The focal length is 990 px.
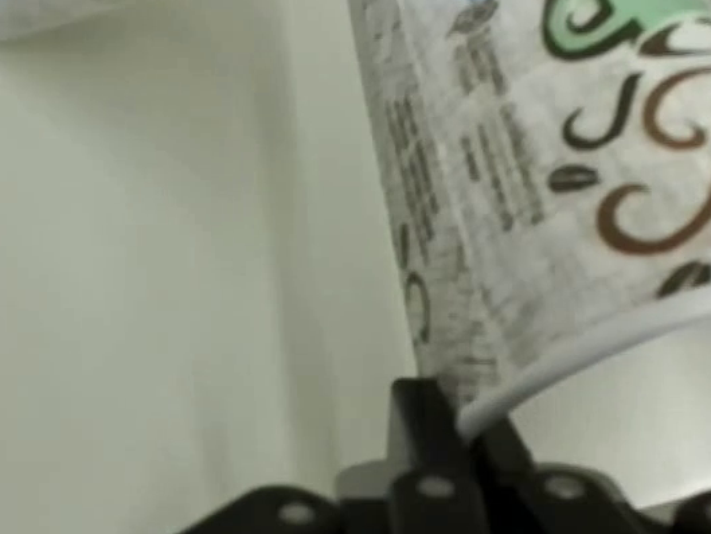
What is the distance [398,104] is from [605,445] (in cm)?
7.8

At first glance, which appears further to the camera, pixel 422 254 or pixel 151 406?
pixel 151 406

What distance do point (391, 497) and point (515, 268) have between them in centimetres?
4.4

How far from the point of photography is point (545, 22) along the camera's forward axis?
169 millimetres

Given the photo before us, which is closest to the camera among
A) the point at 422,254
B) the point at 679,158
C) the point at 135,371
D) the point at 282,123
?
the point at 679,158

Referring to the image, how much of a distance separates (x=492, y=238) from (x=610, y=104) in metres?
0.026

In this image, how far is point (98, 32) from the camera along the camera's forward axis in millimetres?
337

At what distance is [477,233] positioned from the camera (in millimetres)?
159

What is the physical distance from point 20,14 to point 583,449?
0.190m

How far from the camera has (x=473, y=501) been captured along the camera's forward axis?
124 mm

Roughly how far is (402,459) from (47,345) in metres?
0.176

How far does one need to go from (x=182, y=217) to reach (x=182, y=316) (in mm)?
37

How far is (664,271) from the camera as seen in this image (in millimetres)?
139

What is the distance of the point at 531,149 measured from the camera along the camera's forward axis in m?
0.158

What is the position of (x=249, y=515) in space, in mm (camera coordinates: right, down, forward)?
(-13, 30, 116)

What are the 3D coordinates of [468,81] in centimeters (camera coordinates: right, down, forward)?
(1.8, -3.1, 17.1)

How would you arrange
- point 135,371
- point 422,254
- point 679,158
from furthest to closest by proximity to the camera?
1. point 135,371
2. point 422,254
3. point 679,158

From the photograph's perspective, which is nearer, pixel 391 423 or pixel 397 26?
pixel 391 423

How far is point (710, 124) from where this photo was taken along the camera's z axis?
0.151m

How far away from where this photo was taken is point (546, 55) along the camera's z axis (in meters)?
0.165

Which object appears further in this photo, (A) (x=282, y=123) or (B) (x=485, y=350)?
(A) (x=282, y=123)

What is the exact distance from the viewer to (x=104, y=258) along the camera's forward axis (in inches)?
12.52

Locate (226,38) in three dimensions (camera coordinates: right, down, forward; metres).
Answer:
(-0.053, -0.092, 0.403)
